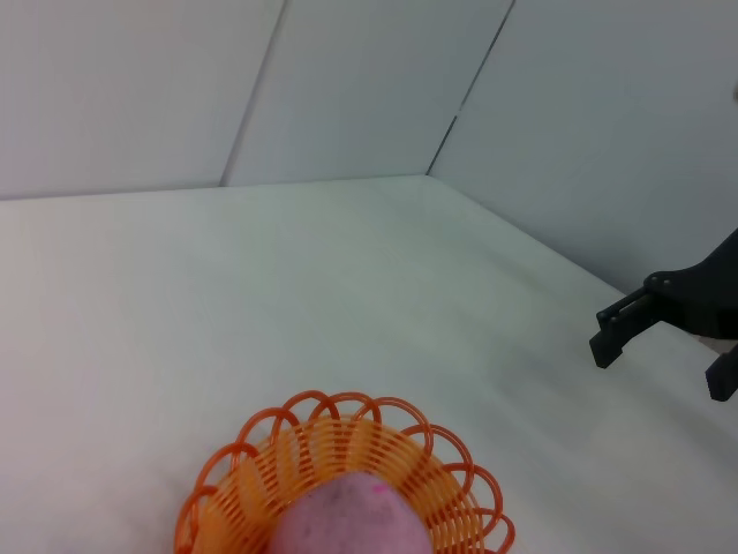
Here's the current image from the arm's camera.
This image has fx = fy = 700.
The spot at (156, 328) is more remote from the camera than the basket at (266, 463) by 10.4cm.
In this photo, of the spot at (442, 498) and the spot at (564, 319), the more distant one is the spot at (564, 319).
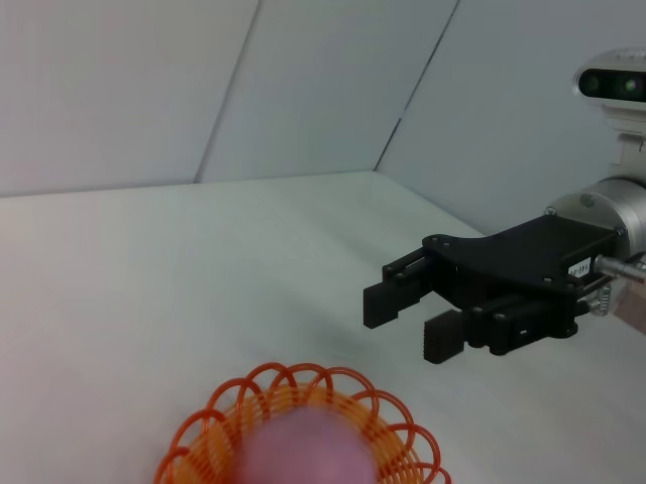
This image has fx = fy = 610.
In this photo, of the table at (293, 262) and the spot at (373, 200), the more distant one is the spot at (373, 200).
